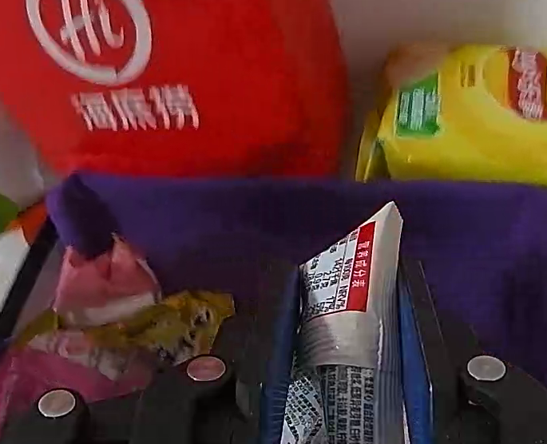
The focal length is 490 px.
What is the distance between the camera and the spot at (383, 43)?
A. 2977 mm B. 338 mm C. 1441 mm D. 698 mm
B
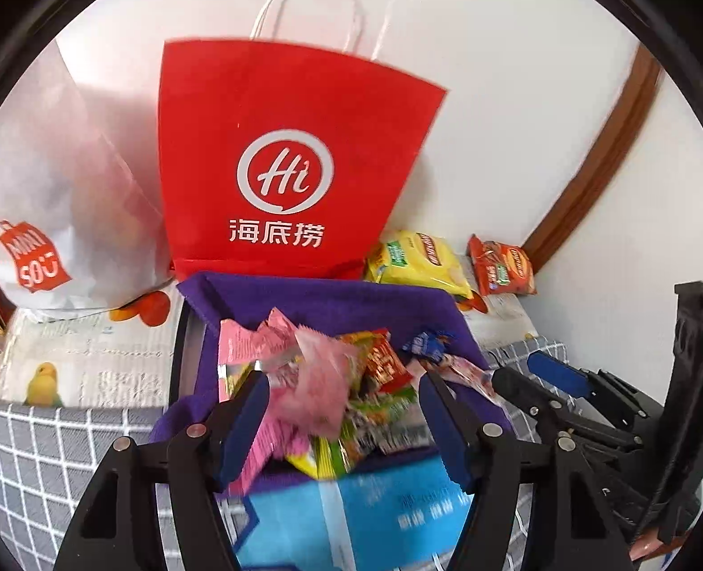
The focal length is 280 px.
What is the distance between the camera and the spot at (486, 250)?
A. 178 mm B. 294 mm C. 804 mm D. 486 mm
D
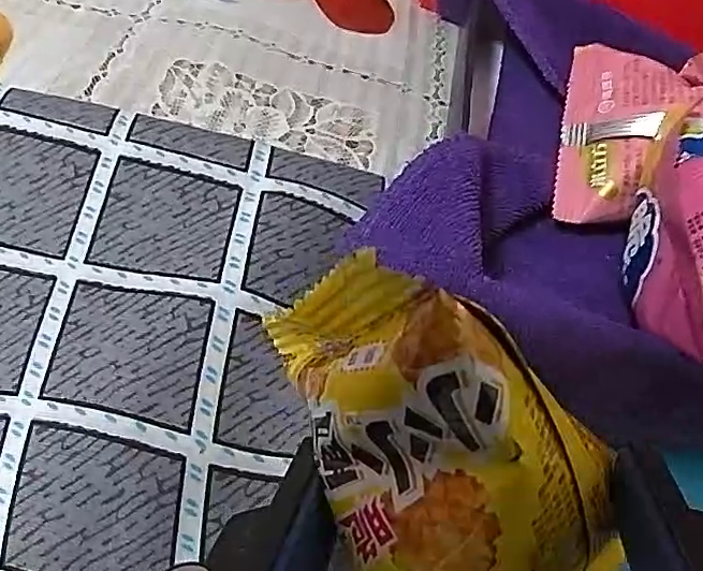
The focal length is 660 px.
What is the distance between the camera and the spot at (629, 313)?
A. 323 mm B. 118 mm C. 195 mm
C
